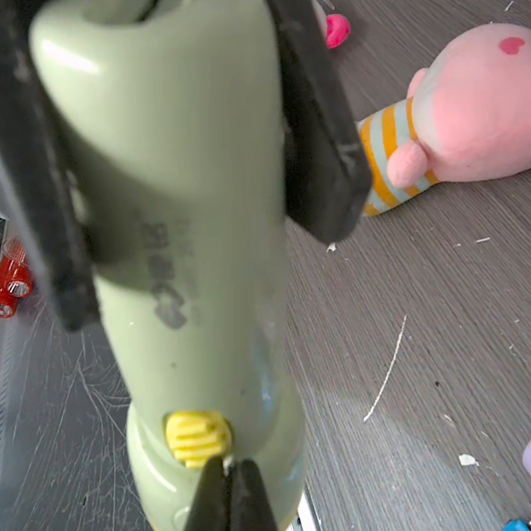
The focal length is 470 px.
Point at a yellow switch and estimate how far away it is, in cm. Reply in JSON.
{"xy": [198, 436], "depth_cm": 8.7}
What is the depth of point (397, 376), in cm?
33.9
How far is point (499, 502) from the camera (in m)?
0.269
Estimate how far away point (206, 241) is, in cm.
6.6
